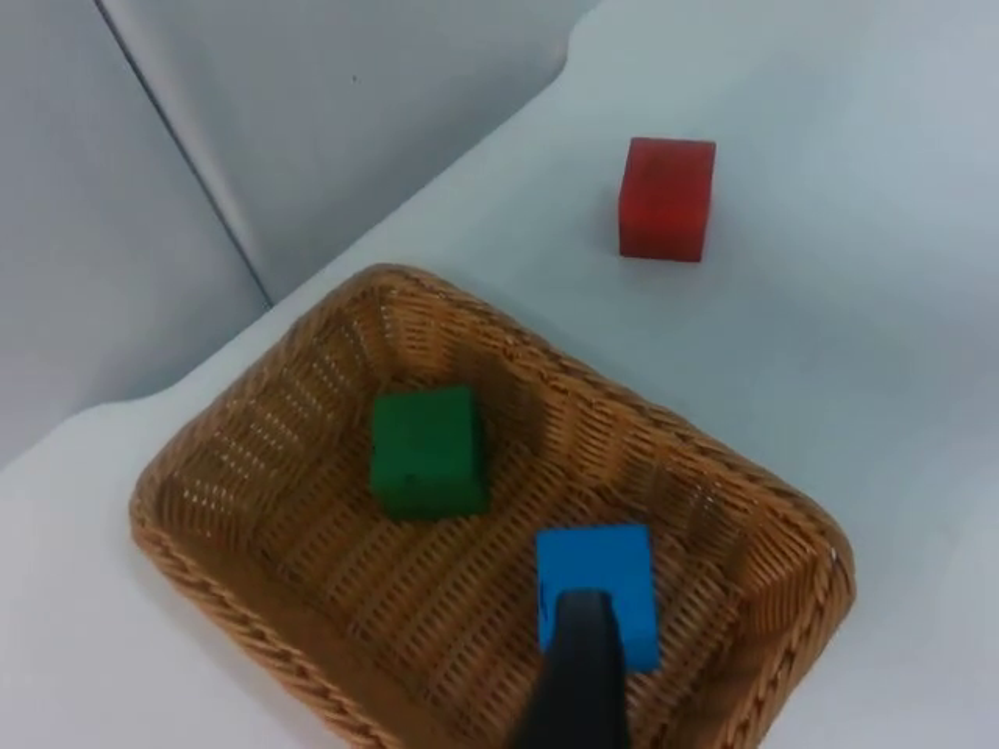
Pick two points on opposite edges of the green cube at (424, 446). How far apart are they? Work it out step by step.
Actual span ~ 6.7 cm
Edges: (419, 390), (432, 520)
Span in pixels = sqrt((432 - 419)**2 + (520 - 390)**2) = 131 px
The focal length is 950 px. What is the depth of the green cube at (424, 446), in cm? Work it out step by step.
Distance from the camera = focal length * actual span / span in pixels = 950 * 6.7 / 131 = 48.6 cm
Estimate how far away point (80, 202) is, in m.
0.486
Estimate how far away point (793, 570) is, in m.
0.413
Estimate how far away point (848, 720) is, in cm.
42.3
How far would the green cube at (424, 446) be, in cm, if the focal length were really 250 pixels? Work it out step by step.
Distance from the camera = focal length * actual span / span in pixels = 250 * 6.7 / 131 = 12.8 cm
